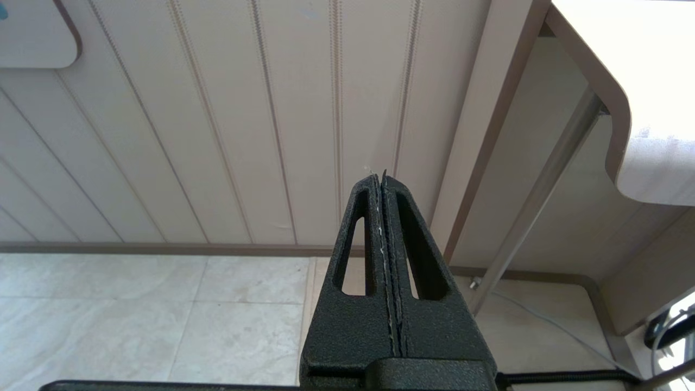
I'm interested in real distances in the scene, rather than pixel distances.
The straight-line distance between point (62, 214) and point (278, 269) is 21 in.
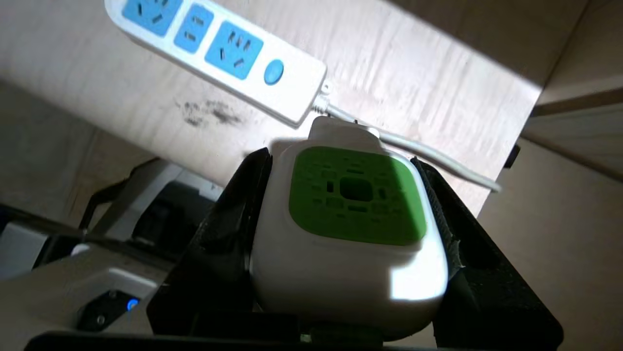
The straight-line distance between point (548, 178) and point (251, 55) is 50 in.
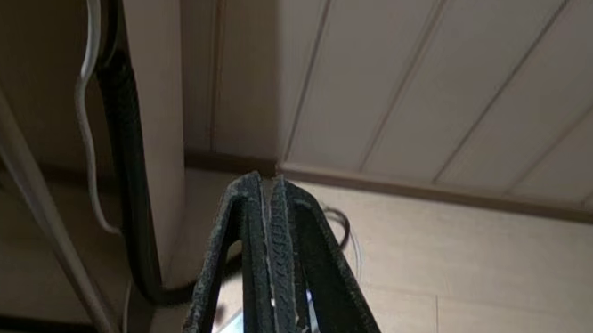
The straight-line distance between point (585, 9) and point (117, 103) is 21 in.
